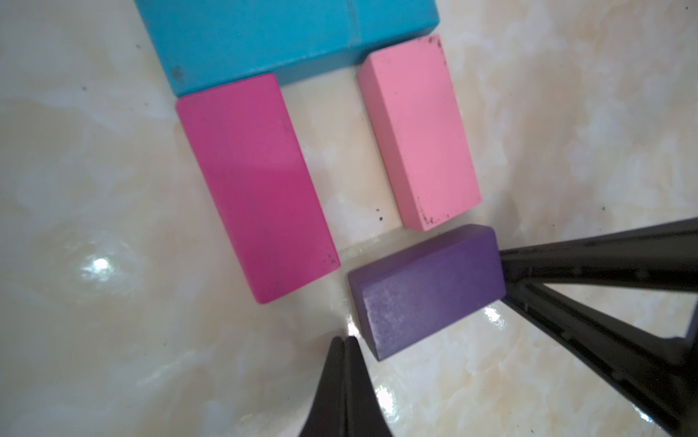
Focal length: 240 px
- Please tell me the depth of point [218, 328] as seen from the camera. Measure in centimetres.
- Around 8.5 centimetres.
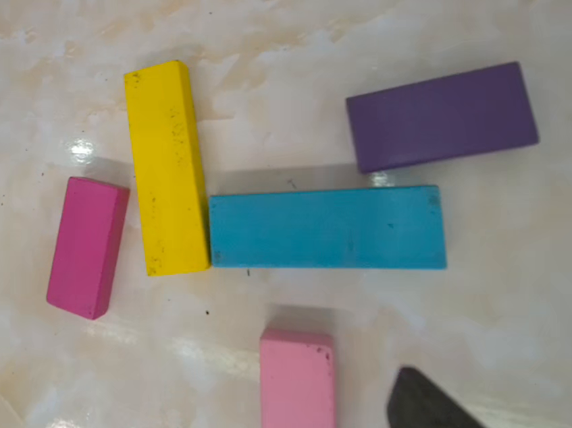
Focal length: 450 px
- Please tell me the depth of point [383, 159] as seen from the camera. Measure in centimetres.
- Around 19.4 centimetres.
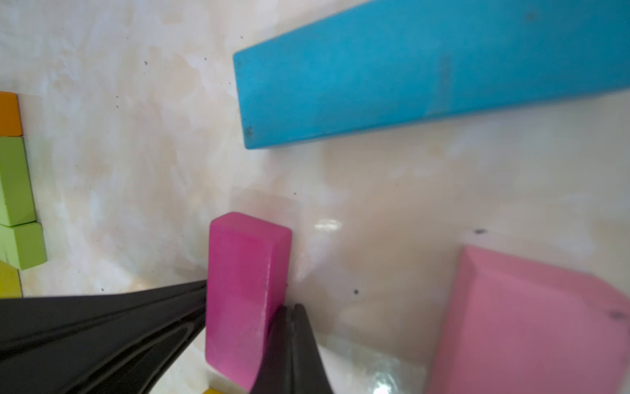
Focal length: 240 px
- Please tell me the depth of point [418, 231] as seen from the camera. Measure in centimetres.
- Around 7.8 centimetres.
